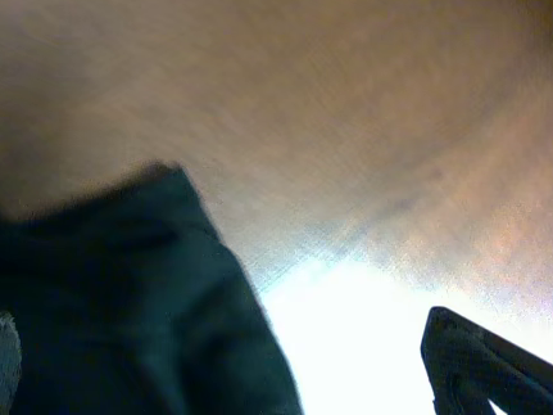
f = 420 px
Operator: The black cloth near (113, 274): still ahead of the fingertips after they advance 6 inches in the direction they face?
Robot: No.
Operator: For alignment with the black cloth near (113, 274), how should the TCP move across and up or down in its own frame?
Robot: Left by 2.0 inches, down by 2.0 inches.
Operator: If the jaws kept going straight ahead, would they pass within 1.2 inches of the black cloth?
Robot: No.
